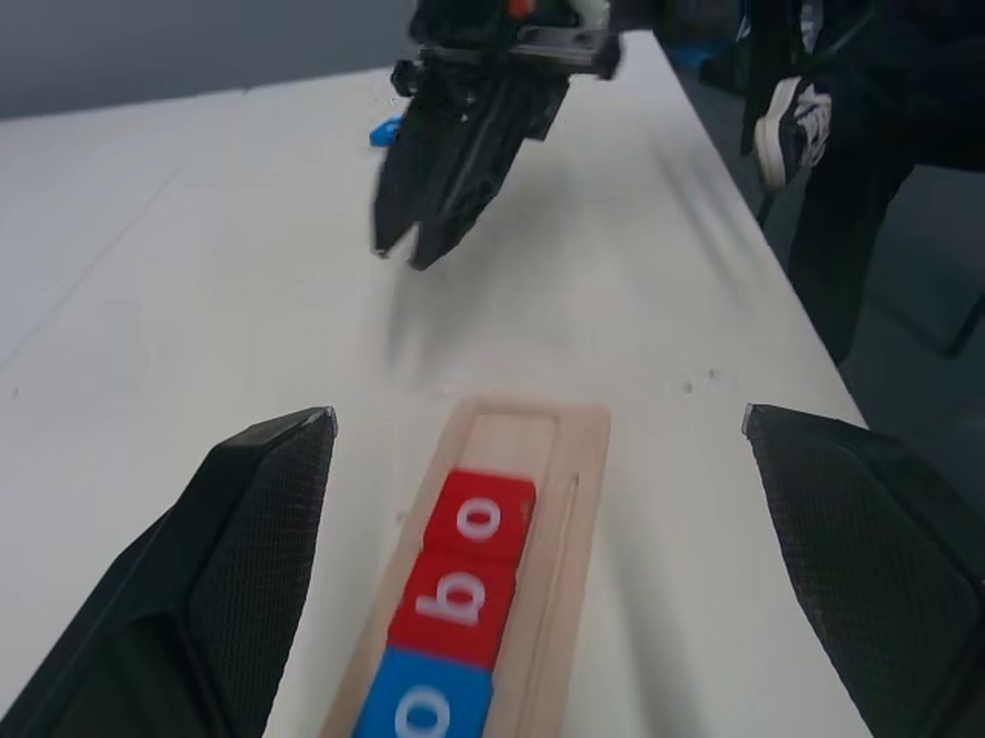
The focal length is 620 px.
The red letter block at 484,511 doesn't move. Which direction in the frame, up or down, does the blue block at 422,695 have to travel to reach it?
up
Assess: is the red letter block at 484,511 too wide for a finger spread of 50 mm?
no
